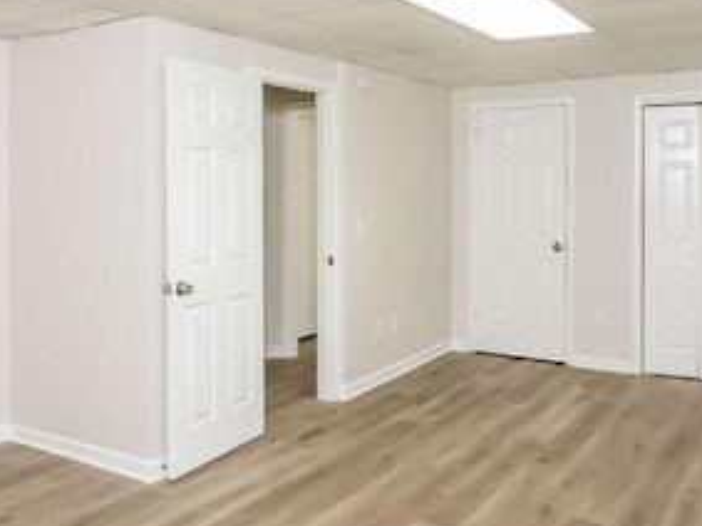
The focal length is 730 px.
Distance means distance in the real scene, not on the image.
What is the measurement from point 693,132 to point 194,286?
12.8 ft

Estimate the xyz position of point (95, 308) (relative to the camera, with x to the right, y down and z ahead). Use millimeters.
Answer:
(-1383, 238, 4034)

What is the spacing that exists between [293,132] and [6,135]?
294 centimetres

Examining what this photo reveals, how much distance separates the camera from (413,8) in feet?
11.6

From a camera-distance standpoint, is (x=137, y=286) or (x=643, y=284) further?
(x=643, y=284)

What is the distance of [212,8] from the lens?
3517mm

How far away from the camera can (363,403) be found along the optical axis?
513 cm

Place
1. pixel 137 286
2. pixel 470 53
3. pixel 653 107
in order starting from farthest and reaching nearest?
pixel 653 107 > pixel 470 53 > pixel 137 286

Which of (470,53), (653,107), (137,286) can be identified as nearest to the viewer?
(137,286)

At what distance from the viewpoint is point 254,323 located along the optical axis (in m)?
4.43

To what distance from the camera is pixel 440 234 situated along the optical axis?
636cm

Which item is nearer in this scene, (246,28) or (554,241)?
(246,28)

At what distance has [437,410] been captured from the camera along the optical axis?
4946 millimetres

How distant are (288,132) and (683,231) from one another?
3524mm

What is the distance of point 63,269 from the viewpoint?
4.17m

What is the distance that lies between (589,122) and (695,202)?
1.02m

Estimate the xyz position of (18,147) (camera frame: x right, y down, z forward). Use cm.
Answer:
(-195, -69, 432)

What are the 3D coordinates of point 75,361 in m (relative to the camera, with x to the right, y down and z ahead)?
(-1.53, 0.53, 4.16)

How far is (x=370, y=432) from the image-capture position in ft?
14.8

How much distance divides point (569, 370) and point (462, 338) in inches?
41.9

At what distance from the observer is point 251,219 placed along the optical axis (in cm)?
435

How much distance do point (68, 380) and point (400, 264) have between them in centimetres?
264

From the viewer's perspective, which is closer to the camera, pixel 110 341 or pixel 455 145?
pixel 110 341
